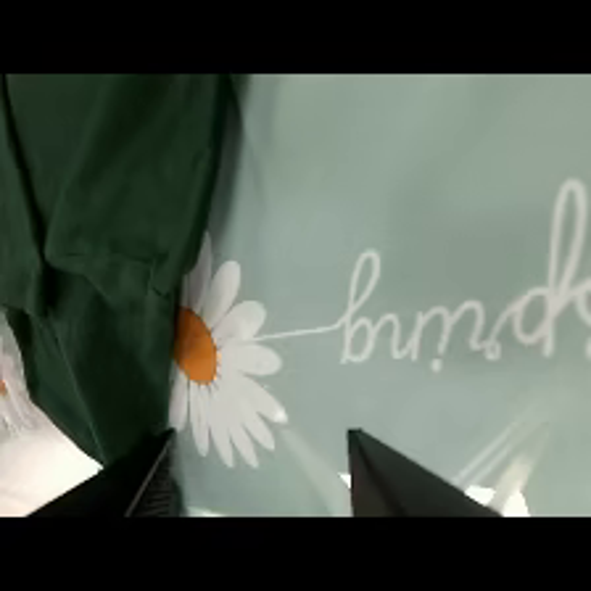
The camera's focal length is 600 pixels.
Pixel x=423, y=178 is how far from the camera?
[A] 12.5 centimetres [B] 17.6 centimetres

[B]

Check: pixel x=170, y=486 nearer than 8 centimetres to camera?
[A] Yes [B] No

[B]

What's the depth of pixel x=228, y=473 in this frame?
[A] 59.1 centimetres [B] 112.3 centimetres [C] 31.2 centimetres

[C]

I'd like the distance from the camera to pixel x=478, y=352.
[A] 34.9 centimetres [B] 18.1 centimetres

[B]

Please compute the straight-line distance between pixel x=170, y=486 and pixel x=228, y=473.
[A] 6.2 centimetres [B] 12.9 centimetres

[B]

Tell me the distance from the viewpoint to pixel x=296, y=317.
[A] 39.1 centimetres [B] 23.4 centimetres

[B]

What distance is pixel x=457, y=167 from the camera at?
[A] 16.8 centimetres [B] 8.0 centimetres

[A]

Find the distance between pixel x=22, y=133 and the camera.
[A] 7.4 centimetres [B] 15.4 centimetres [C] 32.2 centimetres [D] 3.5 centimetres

[C]

